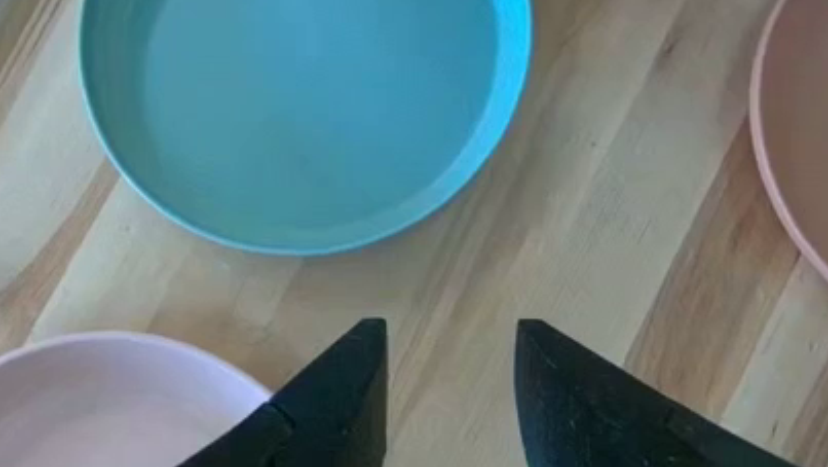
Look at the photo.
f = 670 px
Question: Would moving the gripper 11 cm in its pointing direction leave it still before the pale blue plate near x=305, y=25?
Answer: yes

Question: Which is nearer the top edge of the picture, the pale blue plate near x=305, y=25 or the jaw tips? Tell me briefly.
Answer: The pale blue plate near x=305, y=25 is nearer the top of the picture than the jaw tips.

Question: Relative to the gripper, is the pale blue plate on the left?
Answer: yes

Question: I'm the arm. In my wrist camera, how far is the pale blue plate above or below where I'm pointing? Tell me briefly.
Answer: You need 4.2 cm up.

